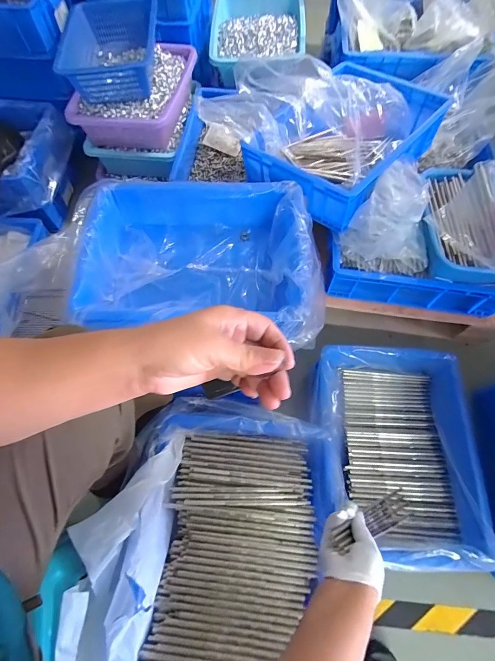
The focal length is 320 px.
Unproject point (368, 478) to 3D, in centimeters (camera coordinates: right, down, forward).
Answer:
(26.0, 31.8, 68.3)

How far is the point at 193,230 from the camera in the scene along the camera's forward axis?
0.739 m

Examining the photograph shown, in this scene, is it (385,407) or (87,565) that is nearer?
(87,565)

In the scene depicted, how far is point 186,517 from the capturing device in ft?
1.777

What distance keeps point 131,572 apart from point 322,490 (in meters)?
0.316

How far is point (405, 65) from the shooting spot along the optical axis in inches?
33.03

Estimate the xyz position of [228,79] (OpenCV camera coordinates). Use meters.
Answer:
(-0.060, -0.779, 0.986)

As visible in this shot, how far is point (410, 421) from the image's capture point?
75.5 cm

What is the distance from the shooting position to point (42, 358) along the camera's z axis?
0.262 meters

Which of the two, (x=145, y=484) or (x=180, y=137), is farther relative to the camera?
(x=180, y=137)

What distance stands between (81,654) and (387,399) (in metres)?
0.715

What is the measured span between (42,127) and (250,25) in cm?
68.8

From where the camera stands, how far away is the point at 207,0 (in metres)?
1.018

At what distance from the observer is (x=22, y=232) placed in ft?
2.996

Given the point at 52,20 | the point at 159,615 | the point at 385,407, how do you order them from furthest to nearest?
the point at 52,20 → the point at 385,407 → the point at 159,615

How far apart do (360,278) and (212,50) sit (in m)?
0.815

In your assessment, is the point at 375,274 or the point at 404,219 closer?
the point at 404,219

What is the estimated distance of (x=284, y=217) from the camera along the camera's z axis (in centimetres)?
64.3

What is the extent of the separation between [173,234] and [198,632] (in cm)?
72.8

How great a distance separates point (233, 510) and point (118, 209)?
62.5 cm

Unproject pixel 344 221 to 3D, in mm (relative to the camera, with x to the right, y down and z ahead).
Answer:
(207, -234, 678)

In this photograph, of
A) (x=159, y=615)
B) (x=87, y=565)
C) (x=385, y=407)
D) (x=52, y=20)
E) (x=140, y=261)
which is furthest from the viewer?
(x=52, y=20)

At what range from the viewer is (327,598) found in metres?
0.370
